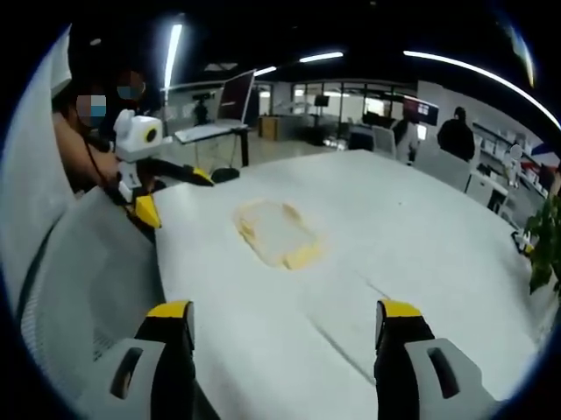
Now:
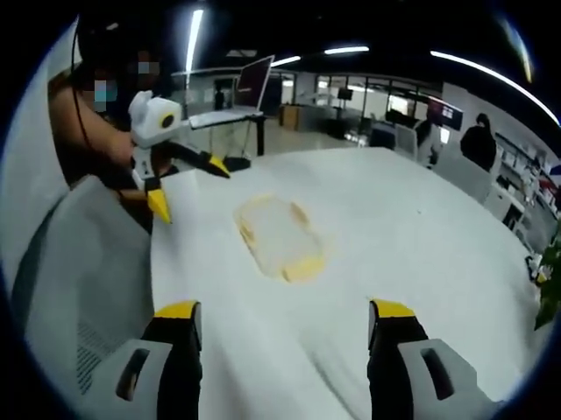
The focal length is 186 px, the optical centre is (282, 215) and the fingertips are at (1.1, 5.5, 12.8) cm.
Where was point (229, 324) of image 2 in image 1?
[237, 309]
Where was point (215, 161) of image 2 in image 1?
[200, 172]
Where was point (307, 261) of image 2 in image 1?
[304, 251]
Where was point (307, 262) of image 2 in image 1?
[305, 252]
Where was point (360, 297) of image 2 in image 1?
[356, 279]
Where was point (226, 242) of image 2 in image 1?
[226, 241]
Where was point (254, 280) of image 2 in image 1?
[258, 270]
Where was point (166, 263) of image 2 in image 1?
[171, 262]
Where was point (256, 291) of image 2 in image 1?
[261, 280]
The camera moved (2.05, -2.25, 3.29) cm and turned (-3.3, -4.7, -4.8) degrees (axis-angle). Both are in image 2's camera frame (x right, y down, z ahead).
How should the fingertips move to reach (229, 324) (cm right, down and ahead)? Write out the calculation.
Match in image 1: (237, 309)
Lens distortion: too large to triangulate
Depth ≈ 18.4 cm
Right of the camera ≈ -6.3 cm
Down from the camera ≈ 12.8 cm
From the fingertips = (right, down, depth) - fingertips = (-6.3, 12.8, 18.4) - (1.1, 5.5, 12.8) = (-7.4, 7.3, 5.6) cm
Is that point where the fingertips would close? no
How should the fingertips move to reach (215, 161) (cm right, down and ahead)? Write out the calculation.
Match in image 1: (200, 172)
Lens distortion: small
Without the rotation = (200, 172) rotated by (3.3, 4.7, 4.8) degrees = (221, 156)
Disparity in x = 221 - 215 = 6 px, too small to triangulate
Depth ≈ 29.0 cm
Right of the camera ≈ -11.4 cm
Down from the camera ≈ -9.1 cm
From the fingertips = (right, down, depth) - fingertips = (-11.4, -9.1, 29.0) - (1.1, 5.5, 12.8) = (-12.5, -14.6, 16.2) cm
Is that point where the fingertips would close? no
